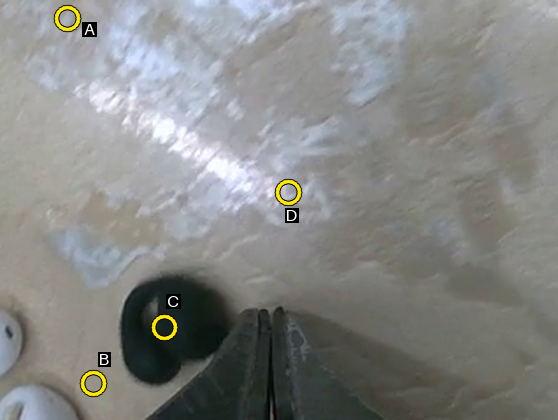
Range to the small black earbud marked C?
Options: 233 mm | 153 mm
153 mm
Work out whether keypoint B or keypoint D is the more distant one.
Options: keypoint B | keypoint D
keypoint B
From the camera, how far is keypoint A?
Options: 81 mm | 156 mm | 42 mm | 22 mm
156 mm
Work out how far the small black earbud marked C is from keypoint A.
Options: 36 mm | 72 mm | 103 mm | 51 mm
72 mm
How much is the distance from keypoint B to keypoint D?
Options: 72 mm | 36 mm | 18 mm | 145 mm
72 mm
